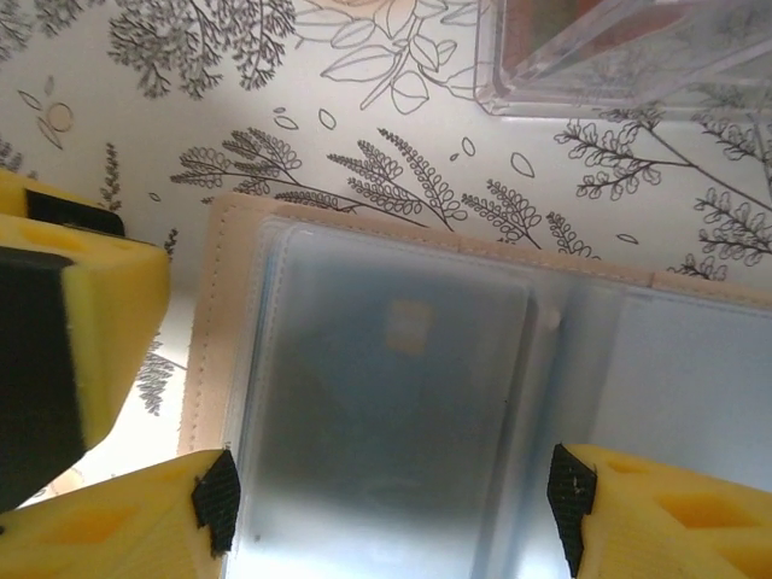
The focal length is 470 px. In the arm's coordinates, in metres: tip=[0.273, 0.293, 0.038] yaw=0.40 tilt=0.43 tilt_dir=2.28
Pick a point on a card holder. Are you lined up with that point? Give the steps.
Card holder: pixel (398, 398)
Going straight down, the gripper lands at: (402, 447)
Error right in the picture ≈ -0.001 m
Error up in the picture ≈ 0.011 m
Picture right, in the arm's axes = (cos(yaw), sin(yaw)) = (cos(0.40), sin(0.40)) = (0.921, 0.389)
Picture up, in the arm's axes = (-sin(yaw), cos(yaw)) = (-0.389, 0.921)
Move = error right × picture right + error up × picture up = -0.001 × (0.921, 0.389) + 0.011 × (-0.389, 0.921) = (-0.005, 0.010) m
Goal = tip + move = (0.273, 0.293) + (-0.005, 0.010) = (0.268, 0.303) m
Length of the move = √((-0.005)² + 0.010²) = 0.011 m
Lined up (within 0.02 m)? 0.011 < 0.02, so yes
